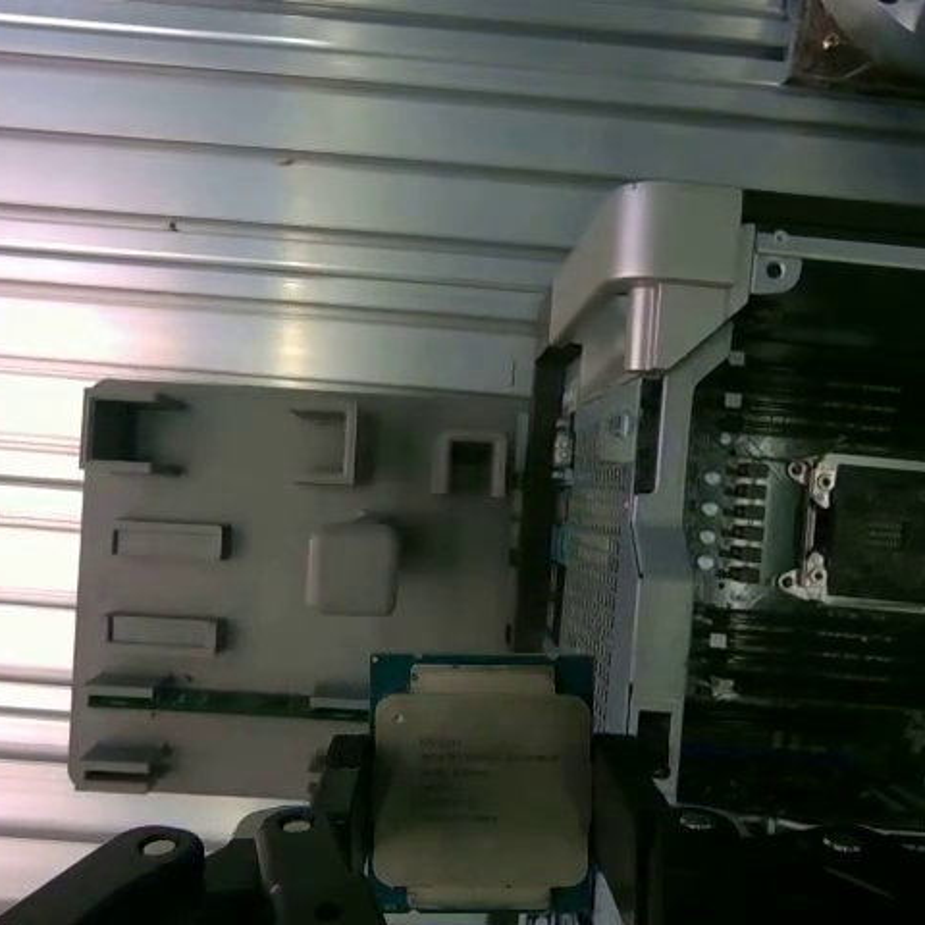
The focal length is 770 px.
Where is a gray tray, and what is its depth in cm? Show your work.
Pixel: (247, 634)
Opposite edges: (80, 583), (513, 603)
Apparent size = √((513 − 80)² + (603 − 583)²) = 433 px
Actual size ≈ 21.8 cm
Distance from the camera = focal length × actual size / apparent size = 770 × 21.8 / 433 = 38.8 cm
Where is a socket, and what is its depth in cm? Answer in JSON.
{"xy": [881, 527], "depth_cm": 37.8}
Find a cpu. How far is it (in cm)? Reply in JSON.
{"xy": [484, 794], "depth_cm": 14.9}
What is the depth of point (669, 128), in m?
0.401
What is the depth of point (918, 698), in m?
0.378
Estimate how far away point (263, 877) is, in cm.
10.1
